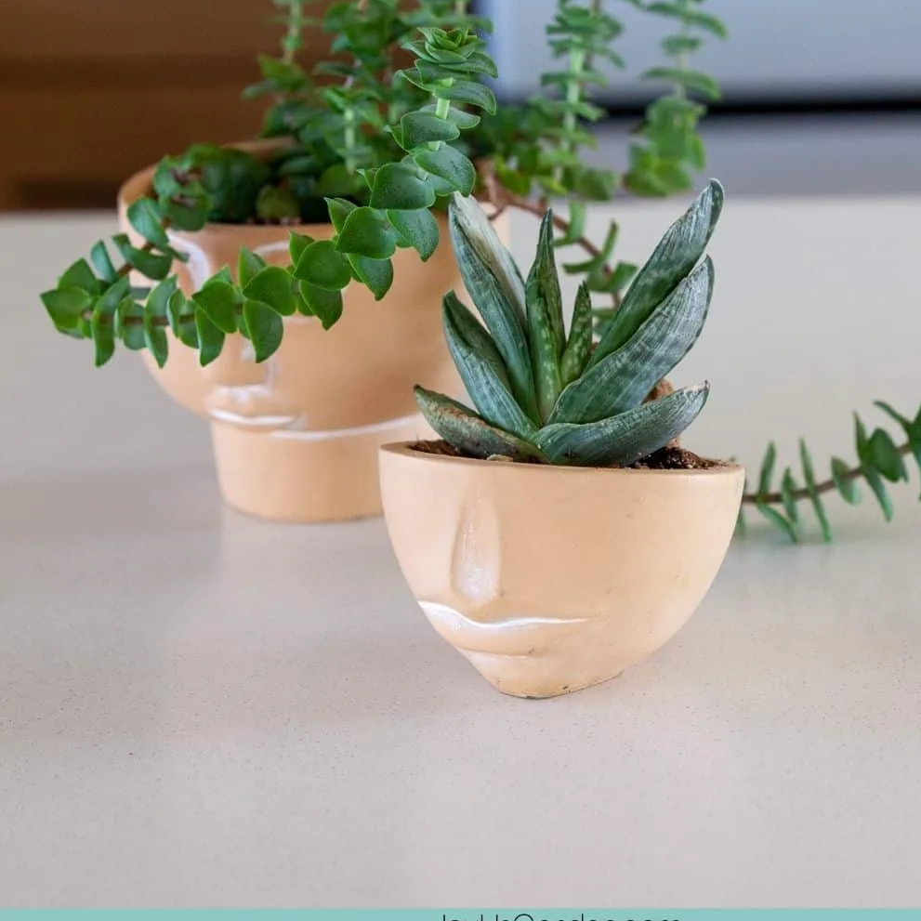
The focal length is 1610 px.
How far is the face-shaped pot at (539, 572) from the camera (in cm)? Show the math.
Edges: (383, 517), (738, 517)
Real size ≈ 11.3 cm
Size in the image = 738 − 383 = 355 px
Distance from the camera = focal length × real size / size in the image = 1610 × 11.3 / 355 = 51.2 cm
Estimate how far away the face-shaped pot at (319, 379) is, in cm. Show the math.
Edges: (145, 362), (453, 365)
Real size ≈ 12.5 cm
Size in the image = √((453 − 145)² + (365 − 362)²) = 308 px
Distance from the camera = focal length × real size / size in the image = 1610 × 12.5 / 308 = 65.3 cm
